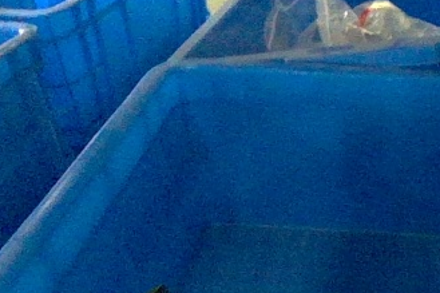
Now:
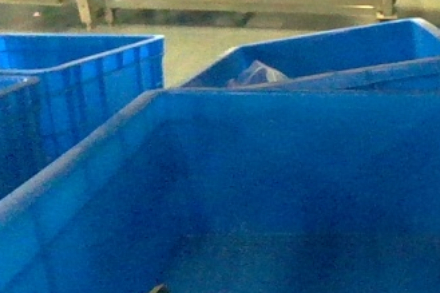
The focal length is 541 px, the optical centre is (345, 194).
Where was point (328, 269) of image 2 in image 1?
[373, 291]
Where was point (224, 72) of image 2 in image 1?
out of view
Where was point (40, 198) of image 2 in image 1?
out of view
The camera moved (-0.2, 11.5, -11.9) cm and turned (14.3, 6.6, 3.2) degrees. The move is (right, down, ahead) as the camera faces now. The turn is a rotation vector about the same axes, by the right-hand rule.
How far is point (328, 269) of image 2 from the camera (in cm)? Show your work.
Match in image 1: (373, 291)
Lens distortion: small
Corrected for the turn = (373, 291) rotated by (-14.3, -6.6, -3.2) degrees = (320, 440)
Disparity in y = 440 - 269 = 171 px
Pixels from centre = 440 - 194 = 246 px
Depth = (focal length * move down - pixels from centre * move ahead) / disparity = (541 * 11.5 - 246 * (-11.9)) / 171 = (6221.5 - (-2927.4)) / 171 = 9148.9 / 171 = 53.5 cm
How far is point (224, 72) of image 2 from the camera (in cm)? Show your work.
Match in image 1: out of view, so can't triangulate
Depth ~ 86.9 cm
